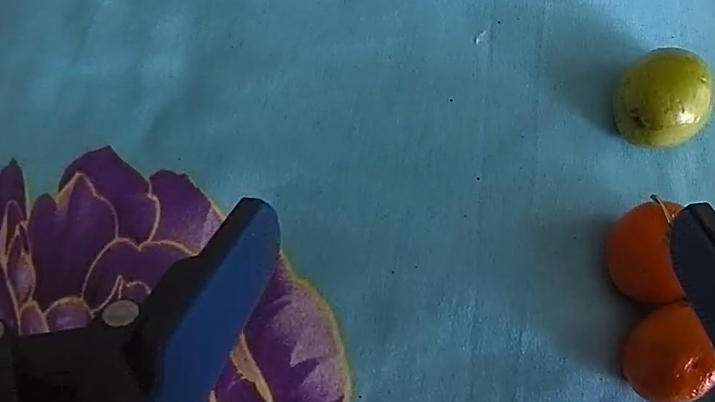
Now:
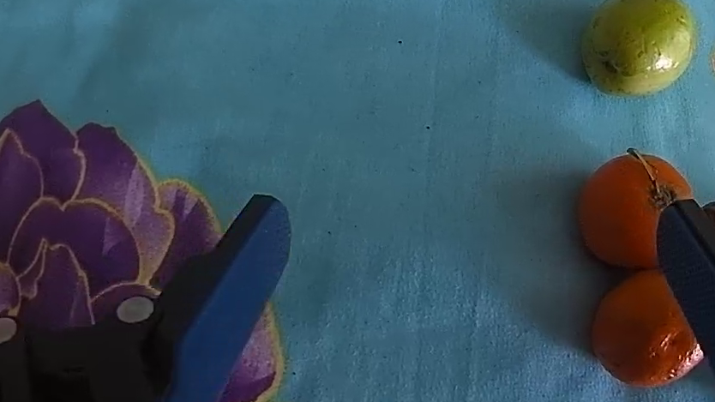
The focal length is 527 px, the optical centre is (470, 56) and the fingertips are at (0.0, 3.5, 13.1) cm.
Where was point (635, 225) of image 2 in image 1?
[658, 263]
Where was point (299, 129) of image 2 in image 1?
[362, 179]
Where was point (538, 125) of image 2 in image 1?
[574, 175]
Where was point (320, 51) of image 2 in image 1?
[378, 108]
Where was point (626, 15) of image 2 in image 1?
[653, 76]
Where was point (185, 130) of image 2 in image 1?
[256, 179]
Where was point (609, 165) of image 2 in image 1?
[635, 211]
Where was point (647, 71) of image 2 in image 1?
[672, 126]
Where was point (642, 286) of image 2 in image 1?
[667, 317]
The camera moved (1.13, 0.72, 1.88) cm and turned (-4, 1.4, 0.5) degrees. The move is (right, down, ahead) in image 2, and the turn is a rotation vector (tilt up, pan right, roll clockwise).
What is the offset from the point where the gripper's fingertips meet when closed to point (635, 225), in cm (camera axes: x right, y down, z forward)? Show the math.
In image 1: (658, 263)
Lens distortion: too large to triangulate
Depth by eye ≈ 13.5 cm
Right of the camera ≈ 4.5 cm
Down from the camera ≈ 4.6 cm
From the fingertips = (right, down, depth) - fingertips = (4.5, 4.6, 13.5) - (0.0, 3.5, 13.1) = (4.5, 1.1, 0.4) cm
Between the fingers? maybe
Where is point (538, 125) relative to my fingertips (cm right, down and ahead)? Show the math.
In image 1: (574, 175)
Lens distortion: too large to triangulate
Depth by eye ≈ 16.9 cm
Right of the camera = (x - centre x) · depth / focal length = (538 - 470) · 16.9 / 527 = 2.2 cm
Down from the camera = (y - centre y) · depth / focal length = (125 - 56) · 16.9 / 527 = 2.2 cm
From the fingertips = (right, down, depth) - fingertips = (2.2, 2.2, 16.9) - (0.0, 3.5, 13.1) = (2.2, -1.3, 3.8) cm
Between the fingers? no
